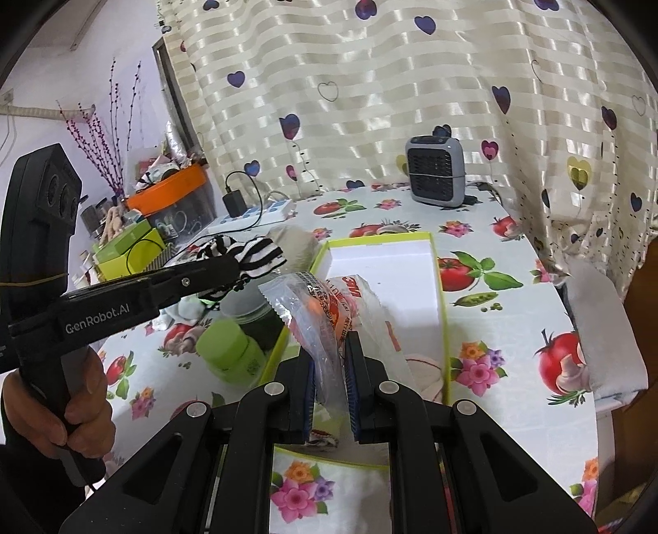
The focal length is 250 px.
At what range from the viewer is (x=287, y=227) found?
0.364m

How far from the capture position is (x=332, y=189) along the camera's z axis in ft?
2.141

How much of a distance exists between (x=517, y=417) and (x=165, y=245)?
859mm

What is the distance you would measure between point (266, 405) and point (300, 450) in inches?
5.02

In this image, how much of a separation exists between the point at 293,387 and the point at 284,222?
1.720ft

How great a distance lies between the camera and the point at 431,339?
0.734ft

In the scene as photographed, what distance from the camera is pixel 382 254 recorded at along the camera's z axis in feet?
1.152

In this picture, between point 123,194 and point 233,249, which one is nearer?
point 233,249

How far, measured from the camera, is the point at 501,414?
14.3 cm

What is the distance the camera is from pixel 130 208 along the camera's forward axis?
2.156 ft

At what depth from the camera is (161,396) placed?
0.246m

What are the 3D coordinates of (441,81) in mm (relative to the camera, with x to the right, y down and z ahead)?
(245, -418, 381)

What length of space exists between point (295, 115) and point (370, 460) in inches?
25.15

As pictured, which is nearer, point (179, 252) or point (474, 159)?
point (474, 159)

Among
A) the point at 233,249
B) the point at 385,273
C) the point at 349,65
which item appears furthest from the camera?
the point at 349,65

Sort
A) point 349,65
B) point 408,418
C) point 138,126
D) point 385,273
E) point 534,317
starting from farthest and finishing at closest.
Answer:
point 138,126
point 349,65
point 385,273
point 534,317
point 408,418

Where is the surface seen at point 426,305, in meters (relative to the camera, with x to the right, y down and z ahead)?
(0.108, 0.032, 0.260)

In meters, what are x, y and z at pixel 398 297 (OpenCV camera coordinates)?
(0.082, 0.025, 0.282)

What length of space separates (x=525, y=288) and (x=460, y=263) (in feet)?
0.314

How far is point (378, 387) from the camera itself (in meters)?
0.076

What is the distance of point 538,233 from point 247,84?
0.800 metres

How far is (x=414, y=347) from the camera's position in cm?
22.3

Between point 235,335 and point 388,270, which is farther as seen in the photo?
point 388,270
